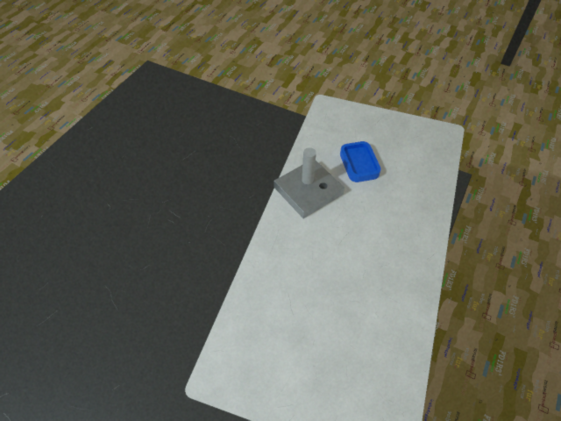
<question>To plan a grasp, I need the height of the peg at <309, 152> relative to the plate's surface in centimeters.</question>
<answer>7.0 centimeters</answer>
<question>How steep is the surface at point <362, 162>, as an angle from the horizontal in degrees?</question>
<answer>0°</answer>
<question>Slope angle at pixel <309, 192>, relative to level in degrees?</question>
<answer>0°</answer>
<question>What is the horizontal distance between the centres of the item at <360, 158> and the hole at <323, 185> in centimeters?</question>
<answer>10.0 centimeters</answer>
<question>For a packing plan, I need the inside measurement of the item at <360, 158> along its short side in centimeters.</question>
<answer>4.5 centimeters</answer>
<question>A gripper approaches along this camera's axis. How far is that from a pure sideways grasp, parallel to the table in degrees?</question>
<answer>54°</answer>
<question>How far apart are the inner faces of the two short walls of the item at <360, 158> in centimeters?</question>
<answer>7.1 centimeters</answer>
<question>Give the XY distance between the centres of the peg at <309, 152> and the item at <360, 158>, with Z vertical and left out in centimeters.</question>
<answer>11.3 centimeters</answer>
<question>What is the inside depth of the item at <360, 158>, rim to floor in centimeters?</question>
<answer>1.0 centimeters</answer>
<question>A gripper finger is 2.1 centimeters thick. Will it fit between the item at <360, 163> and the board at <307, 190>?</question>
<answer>Yes</answer>
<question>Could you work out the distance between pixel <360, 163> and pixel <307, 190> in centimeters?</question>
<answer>12.8 centimeters</answer>
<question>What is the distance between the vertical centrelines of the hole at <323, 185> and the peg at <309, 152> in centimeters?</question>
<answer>3.0 centimeters</answer>
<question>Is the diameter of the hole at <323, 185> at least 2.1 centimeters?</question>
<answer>No</answer>
